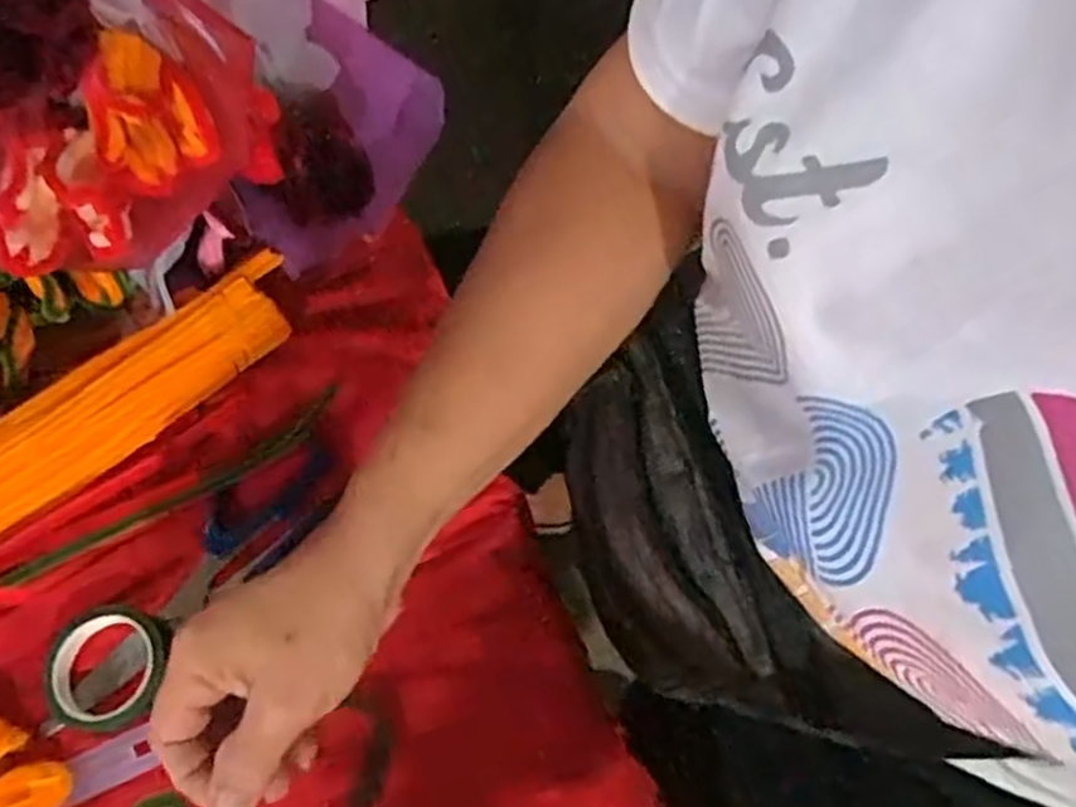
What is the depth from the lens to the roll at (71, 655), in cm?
42.5
